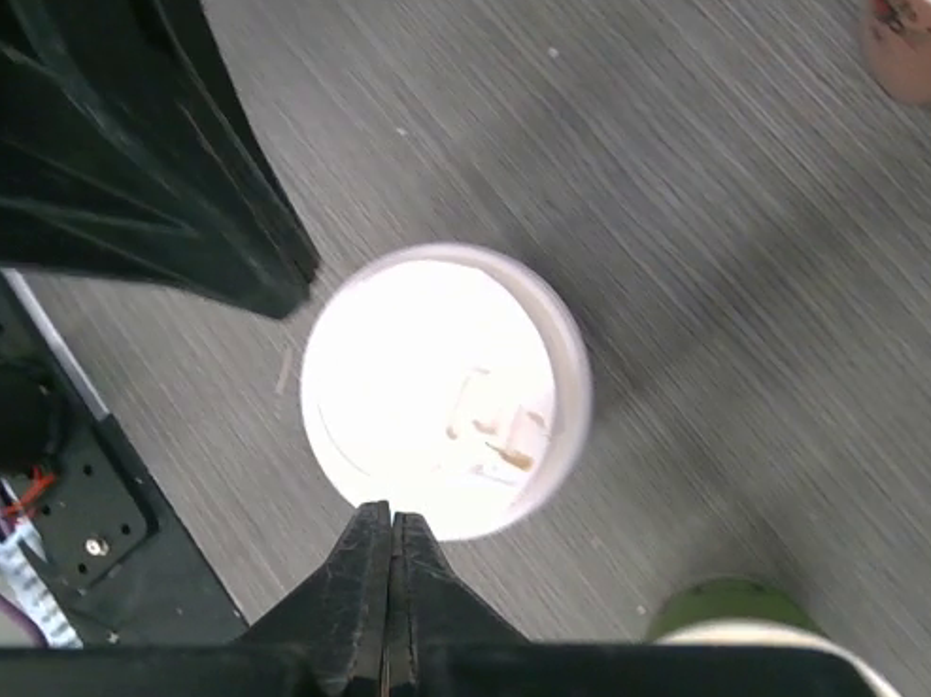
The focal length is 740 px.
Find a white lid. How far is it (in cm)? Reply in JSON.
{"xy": [427, 386], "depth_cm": 21.6}
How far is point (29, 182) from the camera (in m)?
0.138
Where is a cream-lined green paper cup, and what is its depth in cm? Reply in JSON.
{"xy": [716, 612], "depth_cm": 22.5}
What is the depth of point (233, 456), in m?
0.383
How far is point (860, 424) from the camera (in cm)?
28.2
